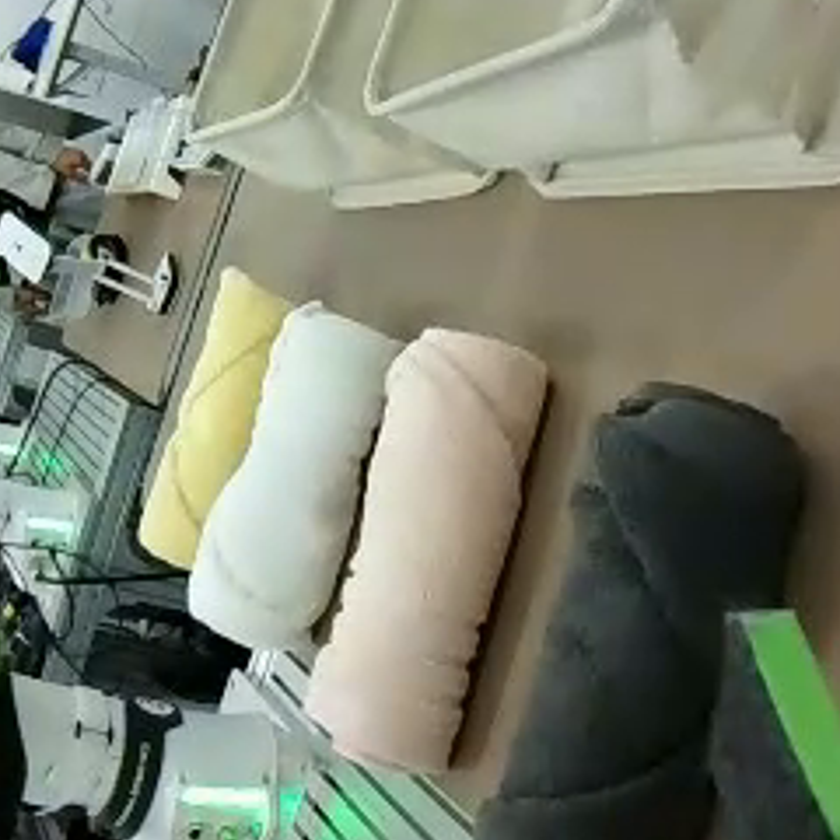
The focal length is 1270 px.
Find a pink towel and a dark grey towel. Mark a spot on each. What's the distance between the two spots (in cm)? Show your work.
Pink towel: at (467, 397), depth ≈ 60.4 cm
Dark grey towel: at (691, 498), depth ≈ 41.8 cm
Difference in the image plane ≈ 6.9 cm
Depth difference = 60.4 - 41.8 = 18.6 cm
Straight-line distance = sqrt(difference in the image plane^2 + depth difference^2) = sqrt(6.9^2 + 18.6^2) = 19.8 cm
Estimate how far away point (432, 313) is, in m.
0.802
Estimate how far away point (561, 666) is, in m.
0.437
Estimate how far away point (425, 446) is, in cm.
60.5
